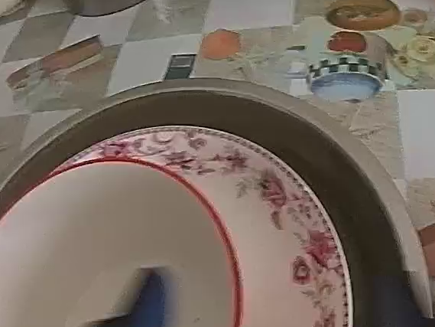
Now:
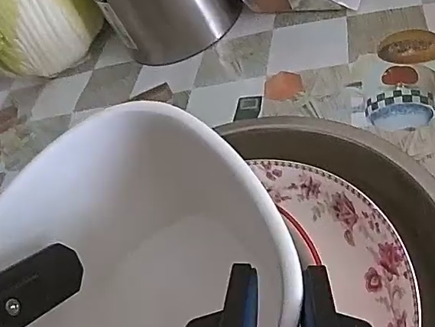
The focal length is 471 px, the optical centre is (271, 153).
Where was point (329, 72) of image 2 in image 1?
[271, 33]
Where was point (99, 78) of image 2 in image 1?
[30, 27]
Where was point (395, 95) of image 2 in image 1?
[340, 62]
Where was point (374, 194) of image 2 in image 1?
[307, 172]
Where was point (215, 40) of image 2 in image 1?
out of view
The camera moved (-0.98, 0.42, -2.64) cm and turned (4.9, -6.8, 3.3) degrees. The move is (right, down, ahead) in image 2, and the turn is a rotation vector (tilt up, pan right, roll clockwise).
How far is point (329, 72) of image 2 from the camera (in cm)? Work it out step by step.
Same point in image 1: (271, 33)
Lens distortion: small
With the camera's turn undone = (271, 33) rotated by (-4.9, 6.8, -3.3) degrees = (321, 73)
Shift in x = 321 - 329 = -8 px, too small to triangulate
Estimated depth ~ 35.9 cm
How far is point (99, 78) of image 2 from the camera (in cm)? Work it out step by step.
Same point in image 1: (30, 27)
Lens distortion: too large to triangulate
Estimated depth ~ 45.5 cm
